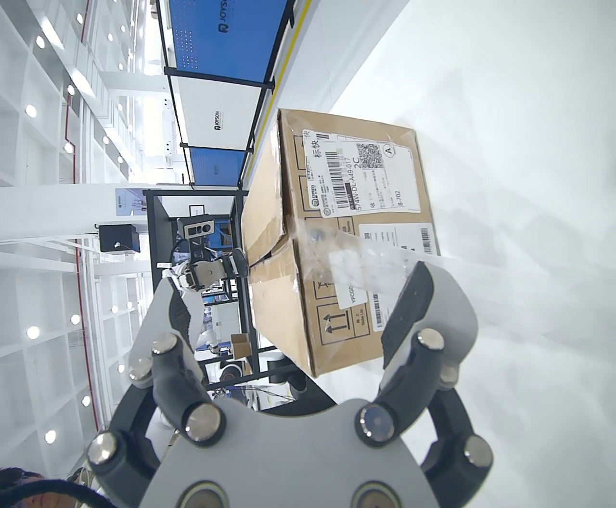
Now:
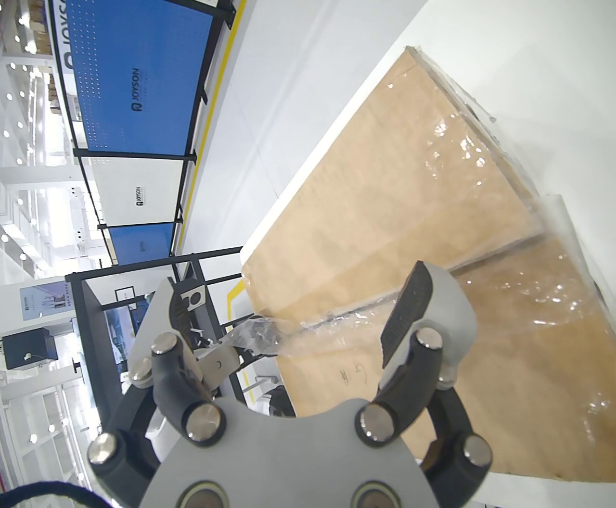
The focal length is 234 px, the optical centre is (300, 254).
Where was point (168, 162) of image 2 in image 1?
[246, 88]
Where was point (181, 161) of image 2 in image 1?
[259, 89]
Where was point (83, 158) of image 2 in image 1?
[171, 77]
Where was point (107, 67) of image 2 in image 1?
out of view
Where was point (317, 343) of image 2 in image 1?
[257, 268]
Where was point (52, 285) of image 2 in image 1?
[143, 185]
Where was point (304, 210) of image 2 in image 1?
[258, 183]
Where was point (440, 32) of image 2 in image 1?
[409, 39]
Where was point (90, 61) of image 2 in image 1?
out of view
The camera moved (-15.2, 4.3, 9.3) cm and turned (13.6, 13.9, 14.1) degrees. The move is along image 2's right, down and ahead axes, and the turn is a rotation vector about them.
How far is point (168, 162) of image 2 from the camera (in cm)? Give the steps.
Same point in image 1: (246, 88)
Lens distortion: too large to triangulate
Depth ≈ 243.6 cm
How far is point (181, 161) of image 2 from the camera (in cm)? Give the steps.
Same point in image 1: (259, 89)
Lens distortion: too large to triangulate
Depth ≈ 248.0 cm
